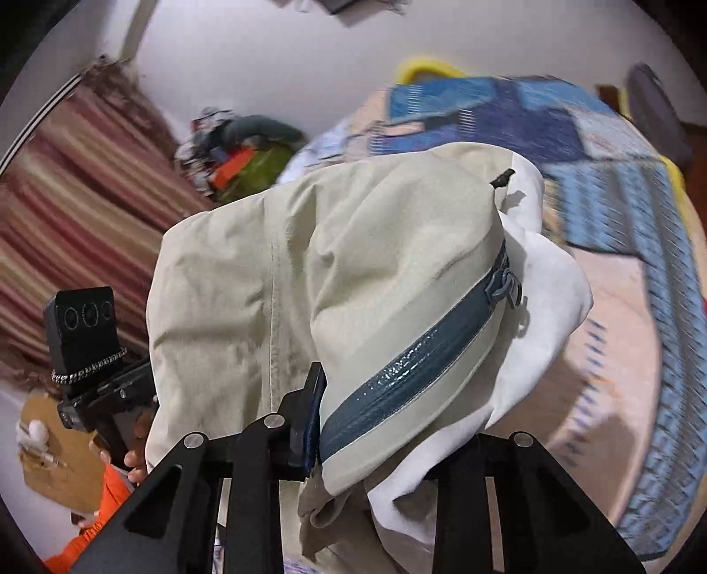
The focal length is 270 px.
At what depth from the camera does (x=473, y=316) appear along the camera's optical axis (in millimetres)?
65

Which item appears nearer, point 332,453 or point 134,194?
point 332,453

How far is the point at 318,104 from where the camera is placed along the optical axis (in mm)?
1241

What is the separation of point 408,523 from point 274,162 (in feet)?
5.796

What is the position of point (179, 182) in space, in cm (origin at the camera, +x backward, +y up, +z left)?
(-146.2, 80.7, 123.0)

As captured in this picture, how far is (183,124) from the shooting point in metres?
1.470

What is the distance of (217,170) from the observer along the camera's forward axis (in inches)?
50.32

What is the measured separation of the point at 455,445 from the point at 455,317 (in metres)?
0.035

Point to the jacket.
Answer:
(309,274)

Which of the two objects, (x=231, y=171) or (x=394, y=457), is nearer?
(x=394, y=457)

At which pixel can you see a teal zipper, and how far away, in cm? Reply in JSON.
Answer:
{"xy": [416, 353], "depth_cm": 6.4}

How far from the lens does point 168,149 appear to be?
4.725 ft

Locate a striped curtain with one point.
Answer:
(75, 212)

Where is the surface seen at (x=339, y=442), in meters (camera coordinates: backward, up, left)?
(-0.066, -0.039, 0.005)

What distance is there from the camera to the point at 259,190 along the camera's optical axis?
1.434 meters

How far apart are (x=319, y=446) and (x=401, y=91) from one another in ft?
2.249

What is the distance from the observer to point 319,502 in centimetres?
7.1

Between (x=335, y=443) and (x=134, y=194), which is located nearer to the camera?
(x=335, y=443)

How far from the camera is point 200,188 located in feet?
5.082

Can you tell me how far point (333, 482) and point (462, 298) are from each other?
0.063 m
